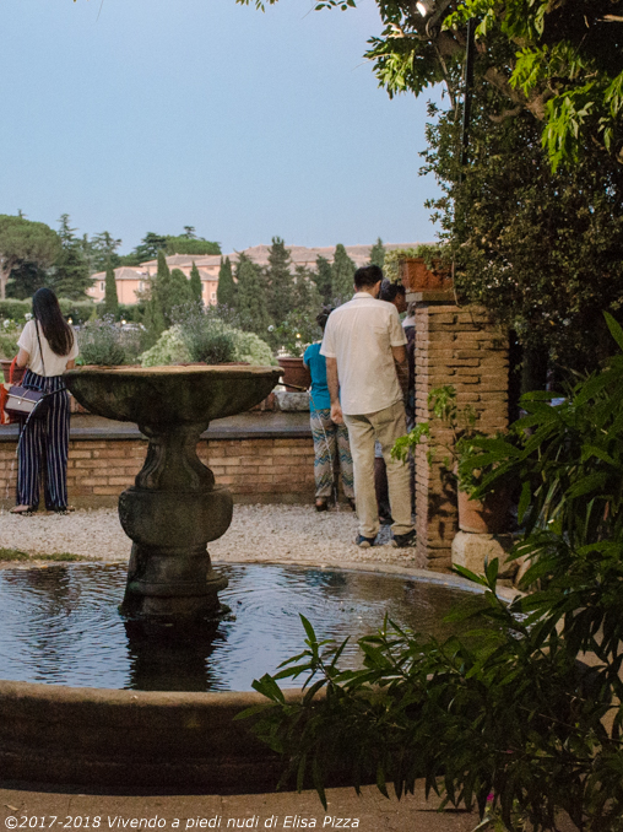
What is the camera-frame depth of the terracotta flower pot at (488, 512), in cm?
651.2
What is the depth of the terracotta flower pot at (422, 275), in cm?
688.7
